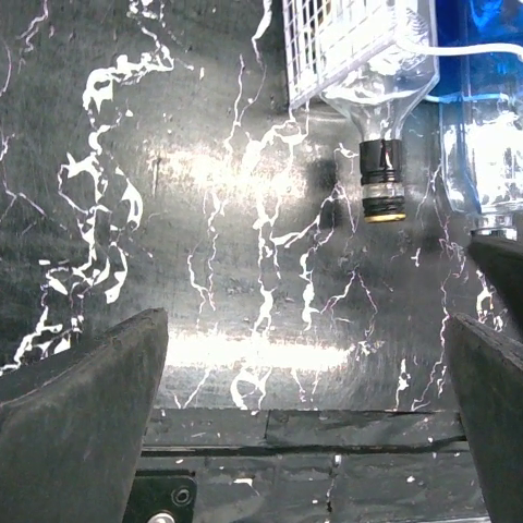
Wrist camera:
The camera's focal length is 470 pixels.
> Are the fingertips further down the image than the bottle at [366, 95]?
Yes.
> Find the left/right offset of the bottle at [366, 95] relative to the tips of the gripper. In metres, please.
It's 0.038 metres to the right.
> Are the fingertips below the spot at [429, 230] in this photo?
Yes.
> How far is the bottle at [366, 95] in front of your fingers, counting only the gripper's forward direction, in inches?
Roughly 7.8 inches ahead of the tips.
